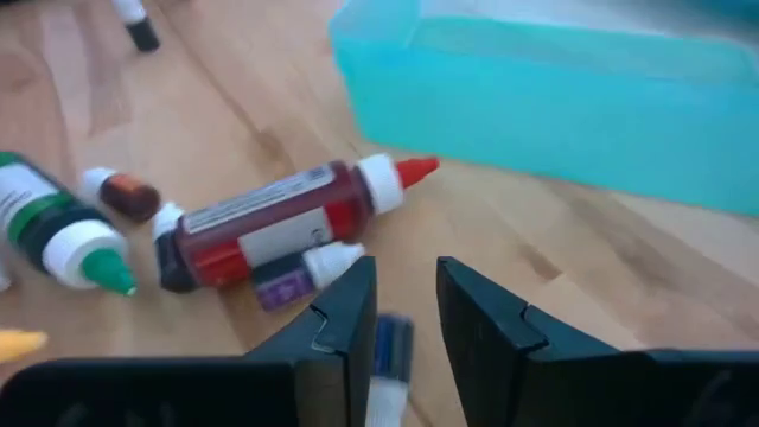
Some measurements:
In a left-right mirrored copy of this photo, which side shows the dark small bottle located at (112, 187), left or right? Right
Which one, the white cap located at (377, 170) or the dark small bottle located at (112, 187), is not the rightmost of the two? The dark small bottle
